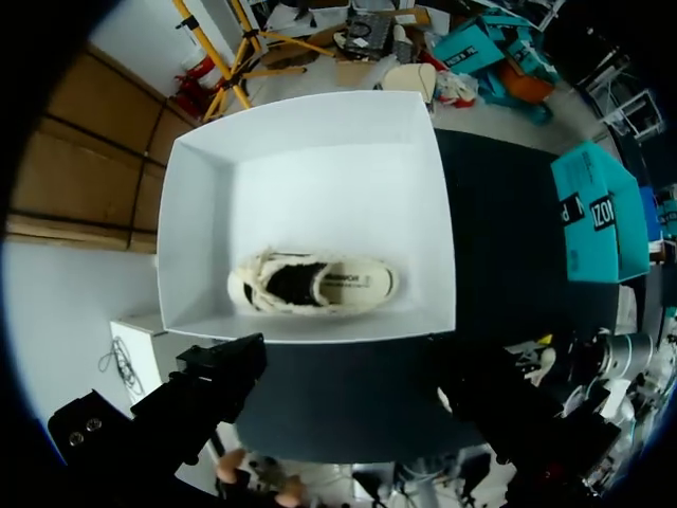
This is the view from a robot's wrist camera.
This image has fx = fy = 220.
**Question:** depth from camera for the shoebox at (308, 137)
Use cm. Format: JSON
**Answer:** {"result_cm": 32.5}

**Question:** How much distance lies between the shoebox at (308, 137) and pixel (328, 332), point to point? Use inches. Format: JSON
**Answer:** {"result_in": 11.7}

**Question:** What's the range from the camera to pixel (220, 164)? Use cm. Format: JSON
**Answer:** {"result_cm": 36.2}

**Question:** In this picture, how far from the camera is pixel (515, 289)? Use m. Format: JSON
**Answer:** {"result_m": 0.332}

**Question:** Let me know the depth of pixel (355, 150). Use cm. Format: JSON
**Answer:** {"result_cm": 36.0}

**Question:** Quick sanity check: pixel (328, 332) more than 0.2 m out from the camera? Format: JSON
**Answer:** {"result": true}

